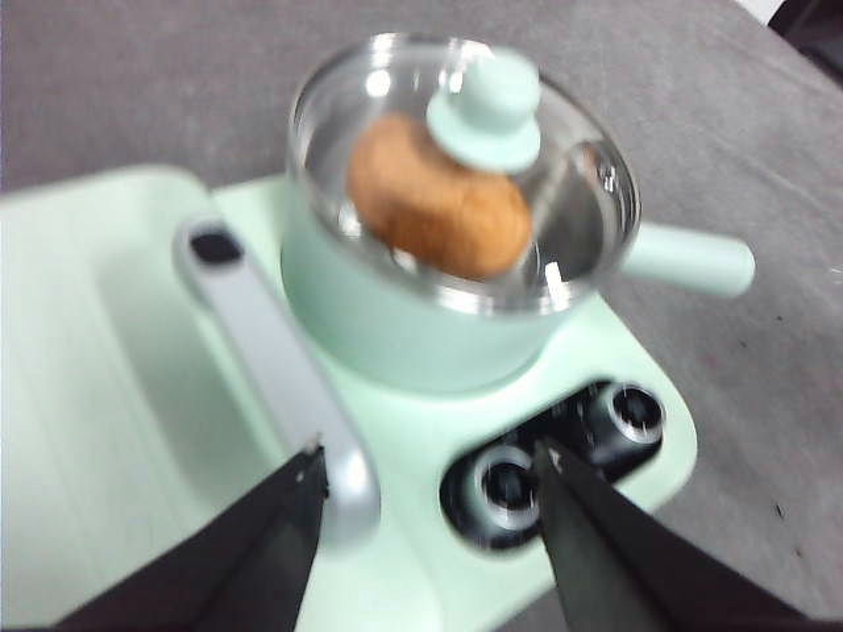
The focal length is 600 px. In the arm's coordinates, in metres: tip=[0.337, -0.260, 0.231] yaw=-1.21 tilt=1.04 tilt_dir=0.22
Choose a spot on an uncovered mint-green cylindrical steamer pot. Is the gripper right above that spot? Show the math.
Uncovered mint-green cylindrical steamer pot: pixel (419, 328)
Spot straight below the gripper: (364, 597)
Gap right in the picture ≈ 0.012 m
Gap up in the picture ≈ 0.093 m
Picture right, in the arm's axes = (cos(yaw), sin(yaw)) = (cos(-1.21), sin(-1.21)) = (0.353, -0.936)
Picture up, in the arm's axes = (-sin(yaw), cos(yaw)) = (0.936, 0.353)
Move = gap right × picture right + gap up × picture up = 0.012 × (0.353, -0.936) + 0.093 × (0.936, 0.353) = (0.091, 0.022) m
Goal = tip + move = (0.337, -0.260) + (0.091, 0.022) = (0.428, -0.238) m
Length of the move = √(0.091² + 0.022²) = 0.094 m
Lined up (within 0.02 m)? 0.094 ≥ 0.02, so no
